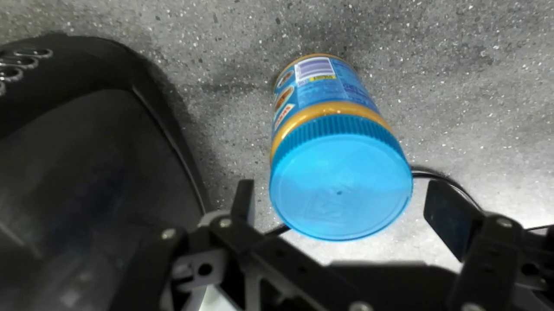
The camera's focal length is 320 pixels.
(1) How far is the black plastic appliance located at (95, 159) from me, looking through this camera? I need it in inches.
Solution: Around 7.5 inches.
